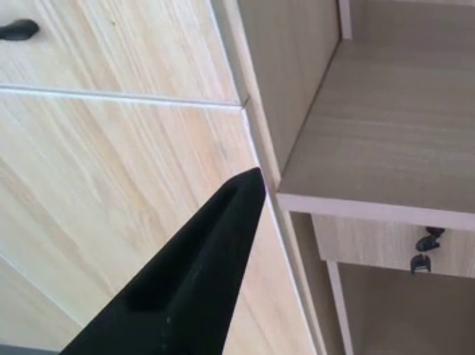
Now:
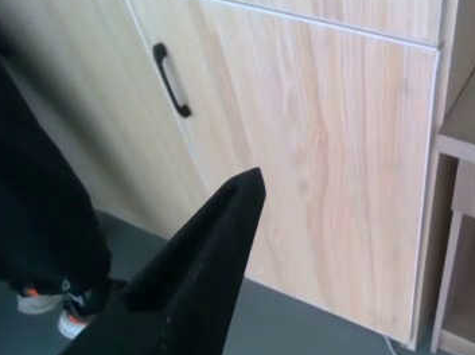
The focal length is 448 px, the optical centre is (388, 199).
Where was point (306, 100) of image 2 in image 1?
[116, 180]
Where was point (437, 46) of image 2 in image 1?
[241, 103]
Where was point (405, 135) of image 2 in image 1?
hidden
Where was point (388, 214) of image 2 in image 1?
[256, 278]
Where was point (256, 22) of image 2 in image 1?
[15, 104]
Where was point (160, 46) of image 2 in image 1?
out of view
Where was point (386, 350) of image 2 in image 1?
out of view
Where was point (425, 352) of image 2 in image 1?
out of view
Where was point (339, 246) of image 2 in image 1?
hidden
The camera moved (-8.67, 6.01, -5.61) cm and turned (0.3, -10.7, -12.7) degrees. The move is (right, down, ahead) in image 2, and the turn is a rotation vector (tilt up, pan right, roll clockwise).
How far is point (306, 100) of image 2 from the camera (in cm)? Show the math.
Match in image 1: (116, 180)
Lens distortion: small
Corrected for the turn = (116, 180) rotated by (-0.3, 10.7, 12.7) degrees = (229, 138)
Shift in x = 229 - 306 = -77 px
Pixels from centre = 229 - 388 = -159 px
Depth = (focal length * move right - pixels from centre * move ahead) / shift = (448 * (-8.67) - (-159) * (-5.61)) / (-77) = (-3884.16 - 891.99) / (-77) = -4776.15 / (-77) = 62.0 cm
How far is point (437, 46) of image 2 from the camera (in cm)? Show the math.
Match in image 1: (241, 103)
Lens distortion: small
Corrected for the turn = (241, 103) rotated by (-0.3, 10.7, 12.7) degrees = (352, 89)
Shift in x = 352 - 437 = -85 px
Pixels from centre = 352 - 388 = -36 px
Depth = (focal length * move right - pixels from centre * move ahead) / shift = (448 * (-8.67) - (-36) * (-5.61)) / (-85) = (-3884.16 - 201.96) / (-85) = -4086.12 / (-85) = 48.1 cm
